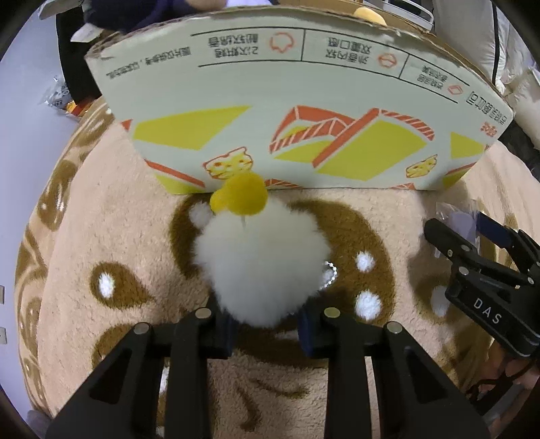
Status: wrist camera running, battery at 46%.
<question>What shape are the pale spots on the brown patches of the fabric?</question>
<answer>Roundish dots</answer>
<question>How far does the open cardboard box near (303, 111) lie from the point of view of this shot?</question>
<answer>approx. 7.7 cm</answer>
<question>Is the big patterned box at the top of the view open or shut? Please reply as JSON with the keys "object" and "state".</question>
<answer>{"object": "patterned box", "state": "open"}</answer>
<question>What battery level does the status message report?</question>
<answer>46%</answer>
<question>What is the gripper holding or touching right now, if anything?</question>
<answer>The black gripper's fingers are at a fluffy white object with a yellow top.</answer>
